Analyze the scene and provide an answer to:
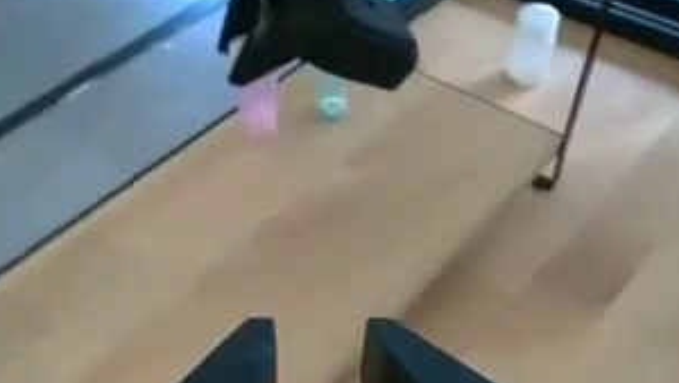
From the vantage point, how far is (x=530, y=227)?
0.53 metres

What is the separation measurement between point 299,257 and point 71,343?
14.4 cm

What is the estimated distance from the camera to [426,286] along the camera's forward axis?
1.462 feet

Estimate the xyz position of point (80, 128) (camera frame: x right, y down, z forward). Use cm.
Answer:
(-72.7, -17.8, 199.0)

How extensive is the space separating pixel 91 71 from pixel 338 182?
189.9 cm

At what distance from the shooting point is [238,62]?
426mm

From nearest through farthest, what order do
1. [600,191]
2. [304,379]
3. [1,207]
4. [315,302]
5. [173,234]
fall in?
[304,379], [315,302], [173,234], [600,191], [1,207]

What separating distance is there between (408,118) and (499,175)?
81mm

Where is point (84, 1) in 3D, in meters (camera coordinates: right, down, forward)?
(-0.893, -0.664, 2.505)

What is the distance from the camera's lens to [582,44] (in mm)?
698

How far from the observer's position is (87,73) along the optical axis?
218.7 centimetres

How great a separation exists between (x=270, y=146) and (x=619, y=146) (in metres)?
0.28

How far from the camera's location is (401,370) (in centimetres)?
8.6

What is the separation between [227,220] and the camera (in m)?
0.47

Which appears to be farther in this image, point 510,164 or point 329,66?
point 510,164

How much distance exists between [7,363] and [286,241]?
7.07 inches

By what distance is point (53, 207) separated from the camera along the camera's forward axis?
5.759 ft

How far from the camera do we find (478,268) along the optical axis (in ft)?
1.66

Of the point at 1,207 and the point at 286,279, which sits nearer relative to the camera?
the point at 286,279

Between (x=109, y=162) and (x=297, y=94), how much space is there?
1.44 meters

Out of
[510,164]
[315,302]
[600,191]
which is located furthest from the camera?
[600,191]

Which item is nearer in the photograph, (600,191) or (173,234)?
(173,234)

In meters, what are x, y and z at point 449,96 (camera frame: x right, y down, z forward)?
(0.079, -0.070, 0.563)
